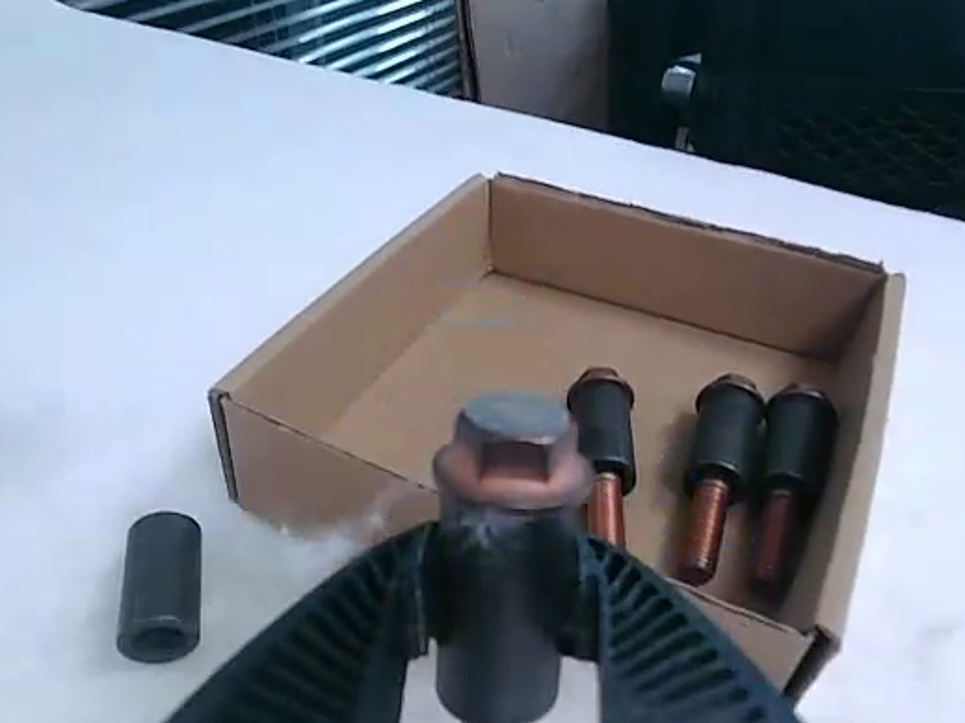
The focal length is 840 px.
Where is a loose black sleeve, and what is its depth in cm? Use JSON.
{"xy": [160, 584], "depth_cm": 20.1}
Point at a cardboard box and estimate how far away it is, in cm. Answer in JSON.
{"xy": [346, 367], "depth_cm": 25.6}
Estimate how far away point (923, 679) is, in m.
0.209
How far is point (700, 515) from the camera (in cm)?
22.8
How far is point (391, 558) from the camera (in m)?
0.116
